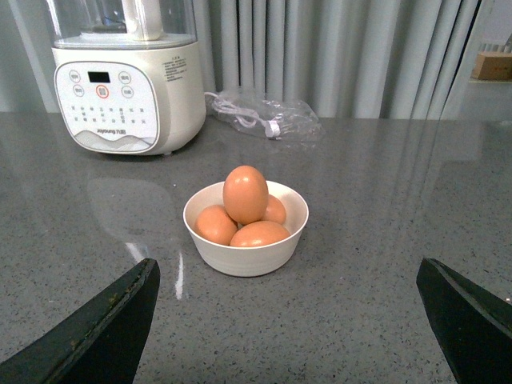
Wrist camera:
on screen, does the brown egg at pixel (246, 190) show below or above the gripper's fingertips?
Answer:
above
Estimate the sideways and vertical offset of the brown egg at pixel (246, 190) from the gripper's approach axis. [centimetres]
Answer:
left: 1.8 centimetres; down: 6.7 centimetres
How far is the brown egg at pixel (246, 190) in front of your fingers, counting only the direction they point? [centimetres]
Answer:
approx. 17.1 centimetres
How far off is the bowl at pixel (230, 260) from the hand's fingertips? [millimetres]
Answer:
approx. 175 millimetres
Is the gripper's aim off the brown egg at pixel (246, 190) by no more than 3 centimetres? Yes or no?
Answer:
no
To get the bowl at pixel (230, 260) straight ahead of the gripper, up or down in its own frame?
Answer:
down
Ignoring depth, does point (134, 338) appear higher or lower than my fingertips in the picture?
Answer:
lower
